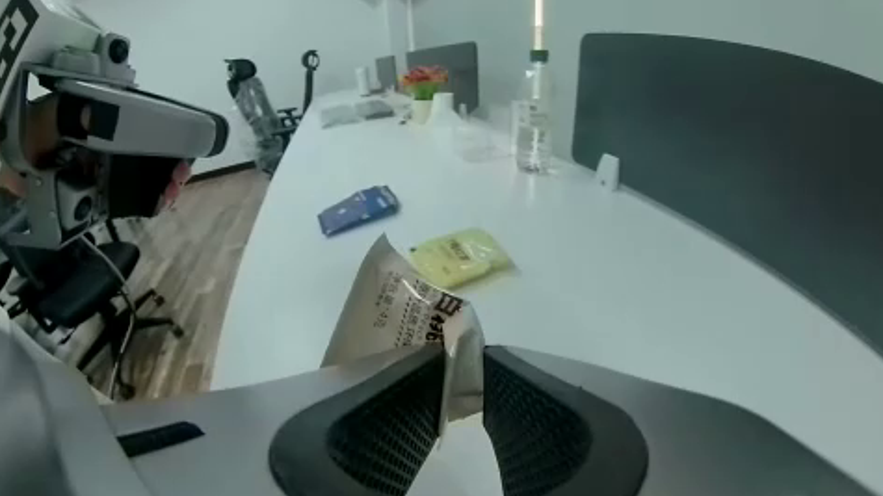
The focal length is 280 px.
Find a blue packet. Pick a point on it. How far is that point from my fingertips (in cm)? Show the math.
Where the fingertips would meet: pixel (445, 341), depth ~ 10.7 cm
Blue packet: pixel (365, 205), depth ~ 40.4 cm
Ahead = object depth - fingertip depth = 40.4 - 10.7 = 29.7 cm
Right of the fingertips ~ -13.7 cm
Down from the fingertips ~ -5.8 cm
Total distance = sqrt(ahead**2 + right**2 + down**2) = sqrt(29.7**2 + (-13.7)**2 + (-5.8)**2) = 33.2 cm
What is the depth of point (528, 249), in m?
0.322
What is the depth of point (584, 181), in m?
0.481
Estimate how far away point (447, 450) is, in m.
0.147
